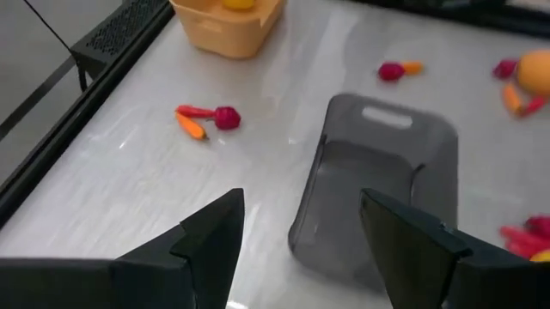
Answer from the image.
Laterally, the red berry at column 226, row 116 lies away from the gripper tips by 8 cm to the left.
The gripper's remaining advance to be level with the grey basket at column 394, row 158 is 24 cm.
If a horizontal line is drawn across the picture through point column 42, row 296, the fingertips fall above it.
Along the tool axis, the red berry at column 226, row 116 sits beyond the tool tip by 27 cm.
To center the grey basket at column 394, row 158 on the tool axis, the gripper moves 14 cm to the right and 7 cm down.
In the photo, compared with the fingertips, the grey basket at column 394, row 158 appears higher.
